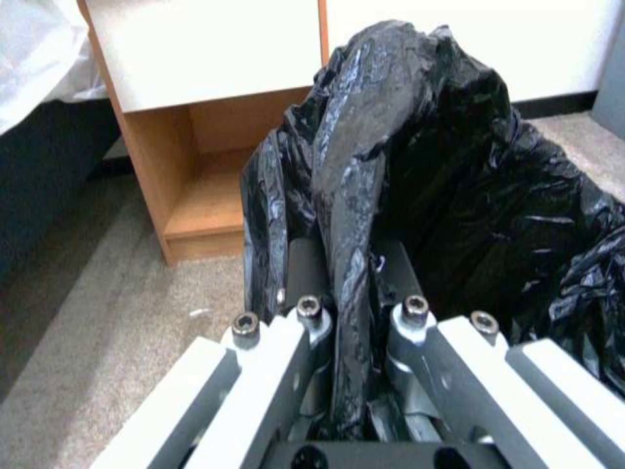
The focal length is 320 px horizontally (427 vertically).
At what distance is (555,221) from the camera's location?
192 millimetres

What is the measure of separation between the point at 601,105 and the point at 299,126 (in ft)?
3.870

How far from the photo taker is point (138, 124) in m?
0.607

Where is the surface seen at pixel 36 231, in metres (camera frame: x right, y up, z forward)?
(-0.462, 0.000, 0.528)

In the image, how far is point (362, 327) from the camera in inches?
3.61

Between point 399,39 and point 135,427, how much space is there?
0.119m

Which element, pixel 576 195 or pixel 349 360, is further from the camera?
pixel 576 195

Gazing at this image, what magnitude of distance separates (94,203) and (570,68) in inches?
56.85

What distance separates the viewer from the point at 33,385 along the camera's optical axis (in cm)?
54.8

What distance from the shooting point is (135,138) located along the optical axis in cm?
59.8

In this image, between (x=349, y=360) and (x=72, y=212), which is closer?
(x=349, y=360)

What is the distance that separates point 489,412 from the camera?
0.065 metres

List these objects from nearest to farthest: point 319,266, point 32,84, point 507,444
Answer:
point 507,444
point 319,266
point 32,84

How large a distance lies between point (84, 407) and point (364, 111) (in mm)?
613

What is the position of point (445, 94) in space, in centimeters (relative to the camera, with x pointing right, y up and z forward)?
(5.8, 4.4, 13.5)

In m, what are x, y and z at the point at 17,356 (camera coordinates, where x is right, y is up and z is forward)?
(-0.549, -0.176, 0.589)

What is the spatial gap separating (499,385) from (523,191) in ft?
0.504

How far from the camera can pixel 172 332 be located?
59.9 centimetres

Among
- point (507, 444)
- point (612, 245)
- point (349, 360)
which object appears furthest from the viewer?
point (612, 245)

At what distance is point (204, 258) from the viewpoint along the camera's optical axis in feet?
2.389

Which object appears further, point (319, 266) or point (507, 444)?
point (319, 266)

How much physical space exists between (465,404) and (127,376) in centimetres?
60.9

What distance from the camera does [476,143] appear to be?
16.2 cm
